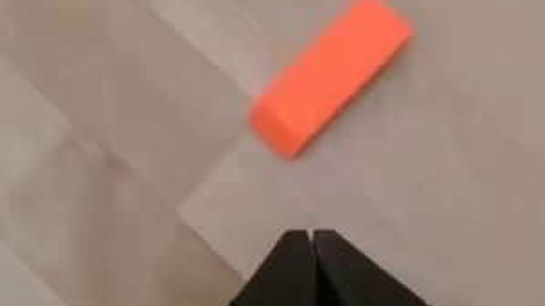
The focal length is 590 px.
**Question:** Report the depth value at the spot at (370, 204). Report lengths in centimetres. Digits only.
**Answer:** 19.5

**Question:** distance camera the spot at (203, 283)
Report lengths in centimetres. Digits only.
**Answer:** 19.5

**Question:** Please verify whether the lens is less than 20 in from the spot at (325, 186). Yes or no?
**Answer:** yes

